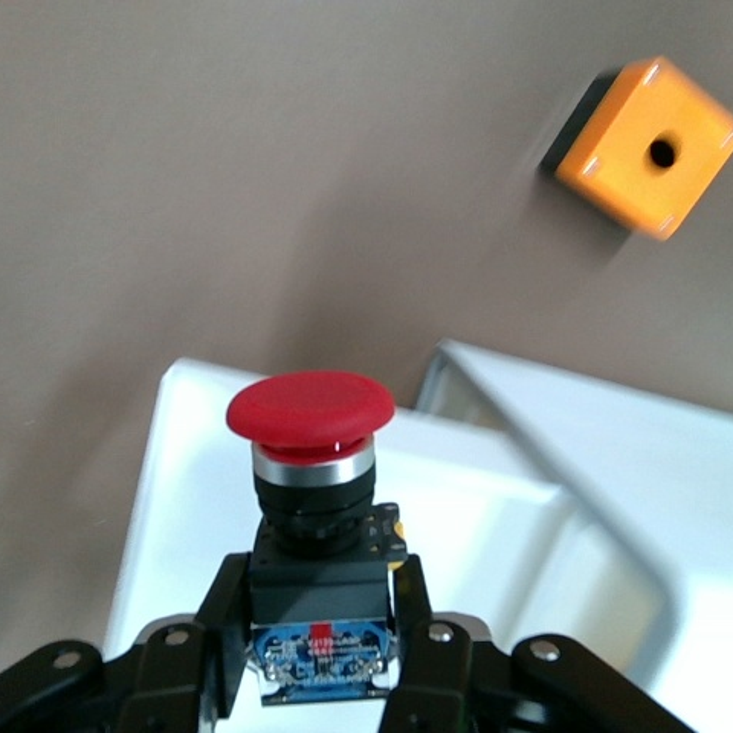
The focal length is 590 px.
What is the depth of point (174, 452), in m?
0.269
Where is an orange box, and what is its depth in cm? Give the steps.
Position in the image: (648, 145)
Opposite edges: (597, 109), (708, 188)
Size in pixels = sqrt((708 - 597)^2 + (188 - 109)^2) = 136 px
Physical size ≈ 8.5 cm
Depth = focal length * physical size / size in pixels = 590 * 8.5 / 136 = 36.9 cm
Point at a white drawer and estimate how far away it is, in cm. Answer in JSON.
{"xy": [724, 506], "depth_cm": 26.8}
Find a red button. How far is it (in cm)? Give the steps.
Position in the image: (313, 414)
Opposite edges: (226, 416), (393, 416)
Size in pixels = 393 - 226 = 167 px
Physical size ≈ 3.9 cm
Depth = focal length * physical size / size in pixels = 590 * 3.9 / 167 = 13.8 cm
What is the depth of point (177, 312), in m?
0.408
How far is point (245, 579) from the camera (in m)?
0.146
